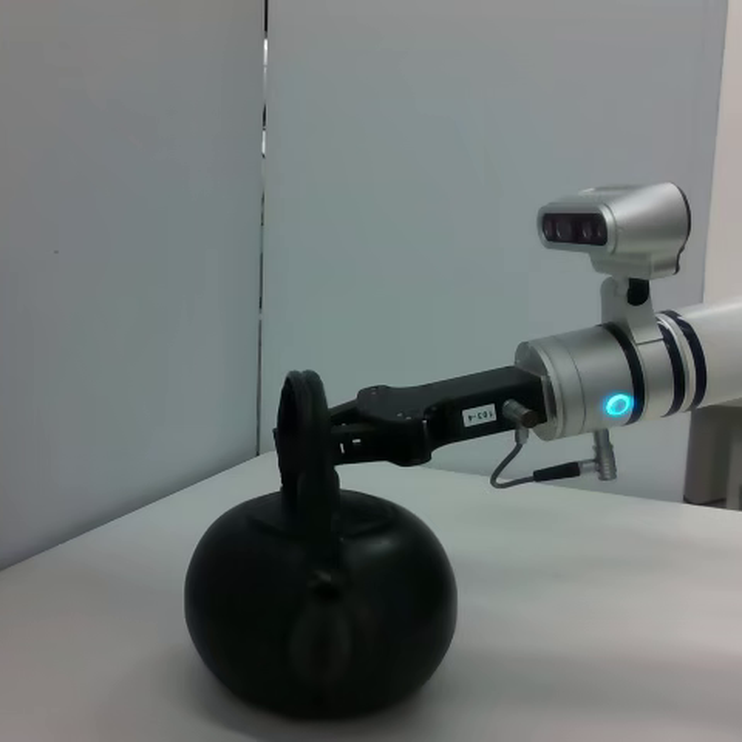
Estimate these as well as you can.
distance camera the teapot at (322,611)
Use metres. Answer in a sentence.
In this image, the depth of the teapot at (322,611) is roughly 0.410 m.

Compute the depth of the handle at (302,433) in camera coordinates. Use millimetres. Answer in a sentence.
Seen from the camera, the handle at (302,433) lies at a depth of 428 mm.

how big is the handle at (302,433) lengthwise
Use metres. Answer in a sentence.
The true length of the handle at (302,433), not its pixel size, is 0.075 m.

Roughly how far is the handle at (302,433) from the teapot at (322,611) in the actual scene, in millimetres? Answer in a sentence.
Taking depth into account, the handle at (302,433) and the teapot at (322,611) are 79 mm apart.

